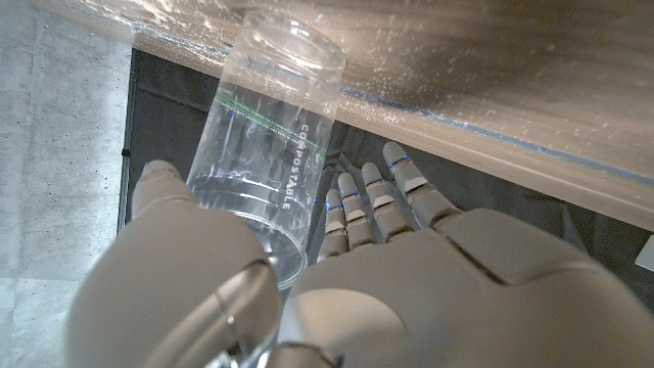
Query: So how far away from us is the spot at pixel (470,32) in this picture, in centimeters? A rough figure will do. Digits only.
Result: 7
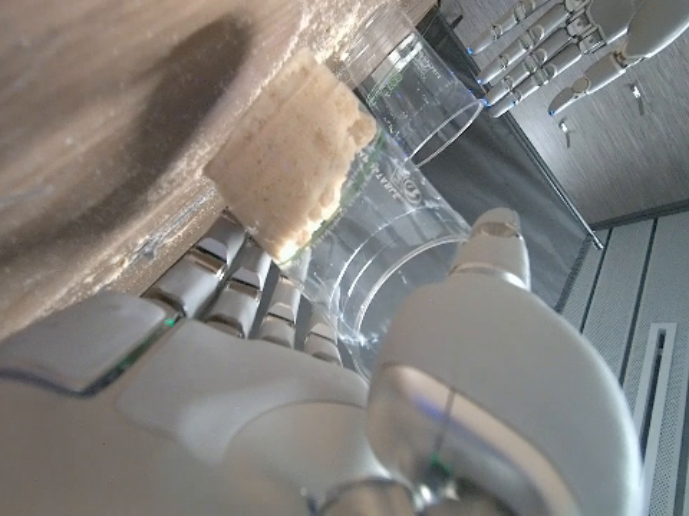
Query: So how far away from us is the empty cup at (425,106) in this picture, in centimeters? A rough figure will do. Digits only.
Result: 32
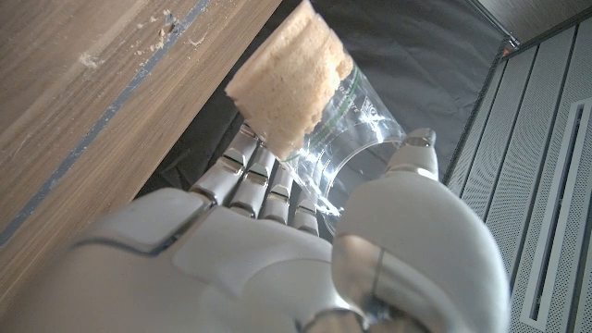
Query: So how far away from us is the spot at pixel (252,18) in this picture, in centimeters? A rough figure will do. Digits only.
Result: 55
